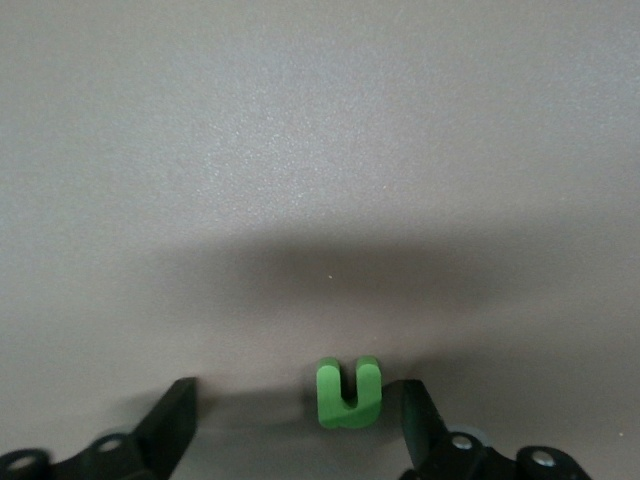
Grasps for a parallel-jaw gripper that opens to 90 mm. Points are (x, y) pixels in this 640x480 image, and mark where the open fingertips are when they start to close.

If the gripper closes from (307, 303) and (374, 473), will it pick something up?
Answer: Yes

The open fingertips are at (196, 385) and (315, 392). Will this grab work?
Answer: No

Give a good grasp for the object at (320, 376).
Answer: [[287, 389], [411, 387]]

